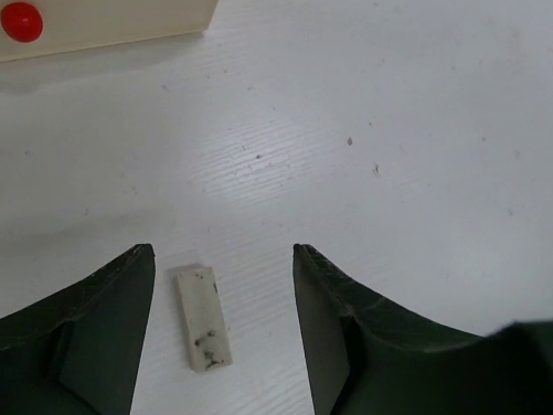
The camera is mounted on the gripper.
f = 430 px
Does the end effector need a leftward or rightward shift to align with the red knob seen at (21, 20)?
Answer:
I'd say left.
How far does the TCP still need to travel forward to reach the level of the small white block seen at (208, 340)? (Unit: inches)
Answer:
0.3 inches forward.
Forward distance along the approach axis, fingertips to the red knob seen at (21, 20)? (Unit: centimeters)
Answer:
Approx. 12.0 centimeters.
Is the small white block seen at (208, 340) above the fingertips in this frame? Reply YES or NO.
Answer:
NO.
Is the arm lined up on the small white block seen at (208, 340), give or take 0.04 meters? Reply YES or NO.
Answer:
NO.
